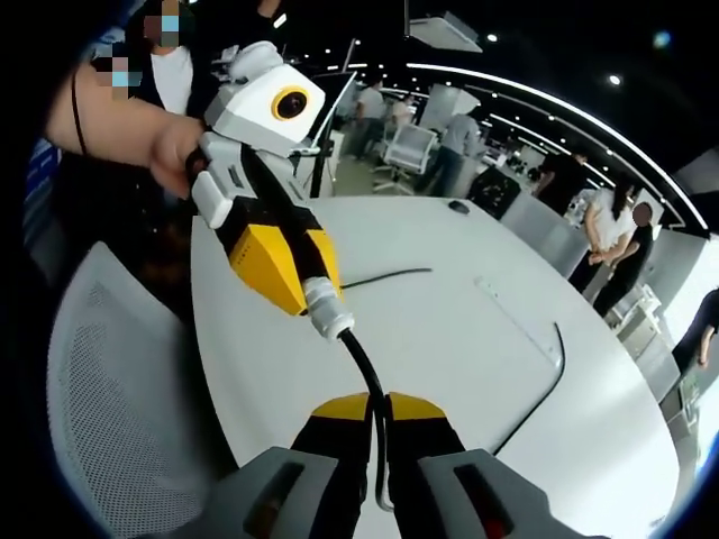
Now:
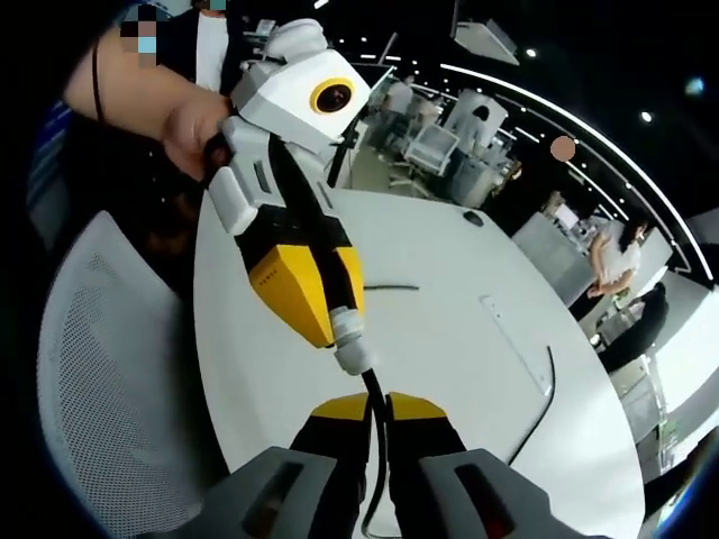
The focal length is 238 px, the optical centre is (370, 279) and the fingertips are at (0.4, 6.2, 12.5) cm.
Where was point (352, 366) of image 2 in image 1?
[326, 326]
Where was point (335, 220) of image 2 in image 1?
[305, 210]
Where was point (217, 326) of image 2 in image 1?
[219, 338]
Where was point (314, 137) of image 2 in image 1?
[279, 142]
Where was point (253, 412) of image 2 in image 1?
[259, 419]
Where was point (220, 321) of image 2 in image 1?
[221, 333]
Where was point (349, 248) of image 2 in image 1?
[320, 231]
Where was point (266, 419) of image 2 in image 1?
[273, 426]
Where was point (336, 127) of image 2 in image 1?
[299, 131]
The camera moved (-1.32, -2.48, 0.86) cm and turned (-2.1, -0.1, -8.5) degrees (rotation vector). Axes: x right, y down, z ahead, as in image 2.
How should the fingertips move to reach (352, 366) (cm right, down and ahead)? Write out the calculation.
In image 1: (326, 326)
Lens distortion: small
With the camera's turn undone = (326, 326) rotated by (2.1, 0.1, 8.5) degrees = (321, 310)
Disparity in y = 310 − 366 = -56 px
Pixels from centre = 310 − 279 = 31 px
Depth = (focal length × move down − pixels from centre × move ahead) / disparity = (238 × (-2.48) − 31 × 0.86) / (-56) = (-590.24 − 26.66) / (-56) = -616.9 / (-56) = 11.0 cm
Right of the camera ≈ -0.9 cm
Down from the camera ≈ 4.2 cm
Offset = (right, down, depth) − fingertips = (-0.9, 4.2, 11.0) − (0.4, 6.2, 12.5) = (-1.3, -2.0, -1.5) cm
Between the fingers? no
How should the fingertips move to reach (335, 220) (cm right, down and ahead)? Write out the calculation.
In image 1: (305, 210)
Lens distortion: too large to triangulate
Depth ≈ 14.2 cm
Right of the camera = (x − centre x) × depth / focal length = (335 − 370) × 14.2 / 238 = -2.1 cm
Down from the camera = (y − centre y) × depth / focal length = (220 − 279) × 14.2 / 238 = -3.5 cm
Offset = (right, down, depth) − fingertips = (-2.1, -3.5, 14.2) − (0.4, 6.2, 12.5) = (-2.5, -9.7, 1.7) cm
Between the fingers? no
